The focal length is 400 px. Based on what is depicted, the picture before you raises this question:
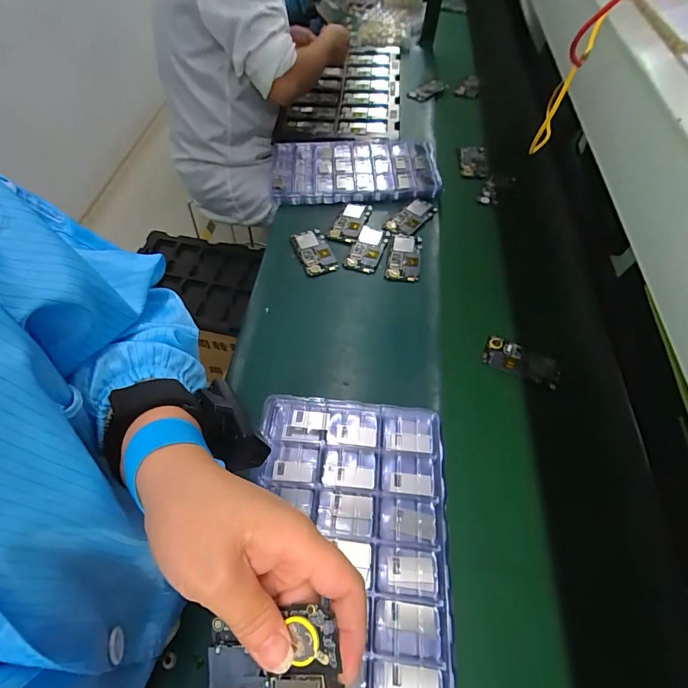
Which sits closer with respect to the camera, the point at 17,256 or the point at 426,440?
the point at 17,256

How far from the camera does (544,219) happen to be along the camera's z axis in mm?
794

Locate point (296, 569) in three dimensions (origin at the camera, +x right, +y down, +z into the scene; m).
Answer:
(-0.022, 0.104, 0.174)

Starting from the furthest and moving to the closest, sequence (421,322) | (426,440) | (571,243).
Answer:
(571,243), (421,322), (426,440)

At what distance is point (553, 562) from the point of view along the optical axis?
1.833 ft

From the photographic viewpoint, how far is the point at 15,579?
0.494 ft

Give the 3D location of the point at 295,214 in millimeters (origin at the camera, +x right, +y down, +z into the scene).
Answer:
(-104, -263, 831)

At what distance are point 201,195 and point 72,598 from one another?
106.2 centimetres

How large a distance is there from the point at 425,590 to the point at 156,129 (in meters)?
1.263

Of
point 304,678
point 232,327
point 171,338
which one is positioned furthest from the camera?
point 232,327

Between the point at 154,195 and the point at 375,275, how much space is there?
0.944 metres

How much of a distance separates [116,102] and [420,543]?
1291 millimetres

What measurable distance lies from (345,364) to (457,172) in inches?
19.75

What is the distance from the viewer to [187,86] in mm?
845

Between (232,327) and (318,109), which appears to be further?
(232,327)

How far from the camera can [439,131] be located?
0.907 meters

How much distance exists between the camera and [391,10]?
91.4 centimetres

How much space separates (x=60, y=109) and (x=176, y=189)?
1.170ft

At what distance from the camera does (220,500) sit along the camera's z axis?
0.575ft

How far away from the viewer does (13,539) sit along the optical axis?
0.149 metres

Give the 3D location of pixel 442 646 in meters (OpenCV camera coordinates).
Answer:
(0.086, 0.266, 0.335)

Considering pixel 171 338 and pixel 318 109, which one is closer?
pixel 171 338

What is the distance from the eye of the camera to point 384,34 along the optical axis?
946 mm
